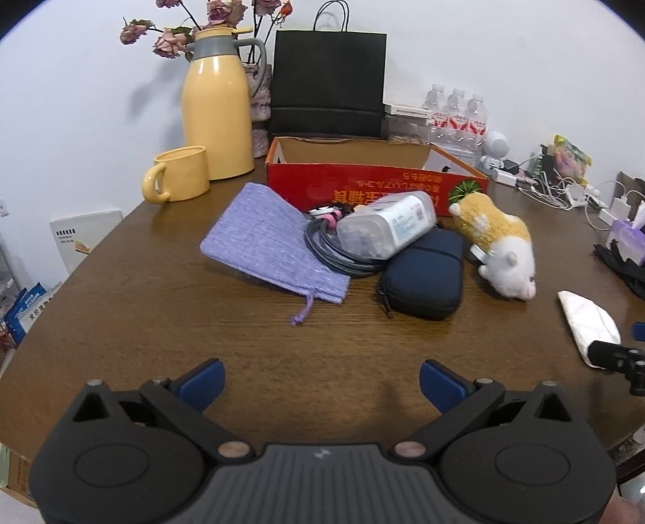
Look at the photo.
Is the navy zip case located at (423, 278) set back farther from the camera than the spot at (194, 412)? Yes.
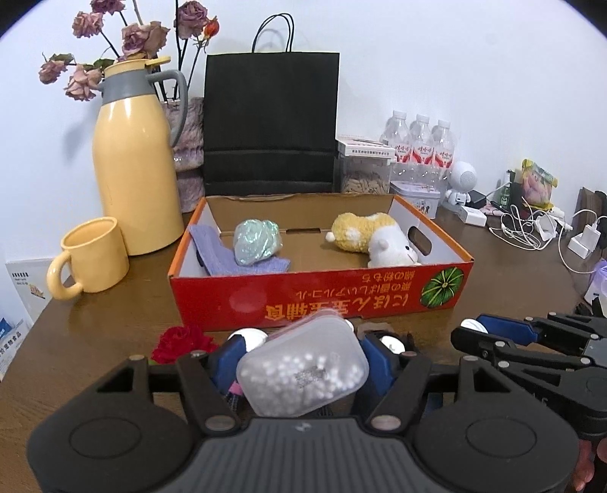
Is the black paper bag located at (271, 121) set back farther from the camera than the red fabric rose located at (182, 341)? Yes.
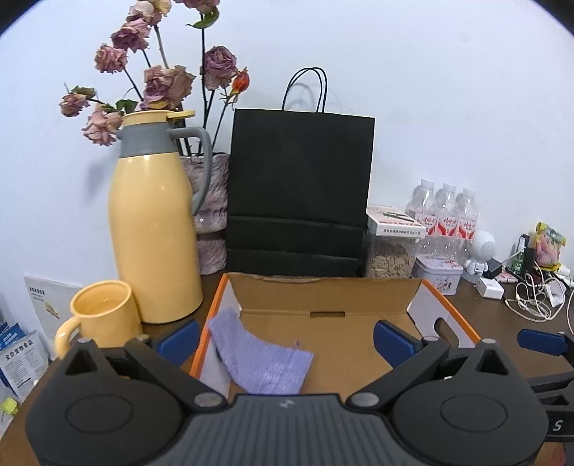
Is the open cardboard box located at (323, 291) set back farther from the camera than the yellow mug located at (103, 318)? Yes.
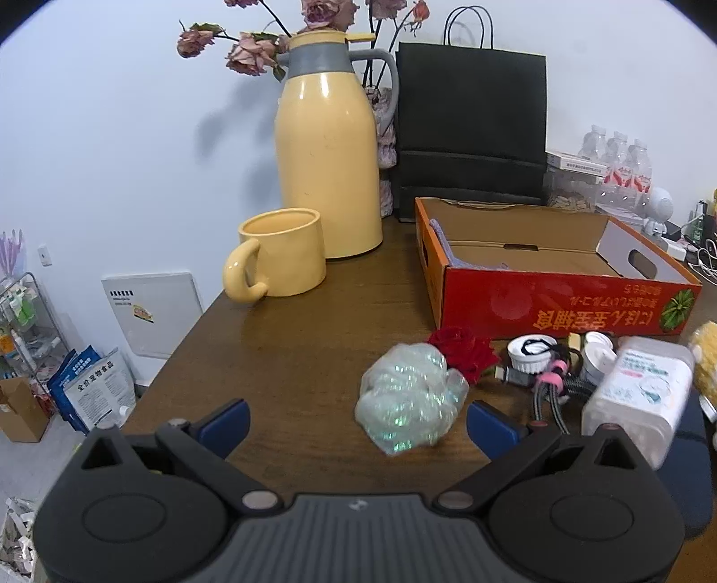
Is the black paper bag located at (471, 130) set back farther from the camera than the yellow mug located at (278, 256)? Yes.
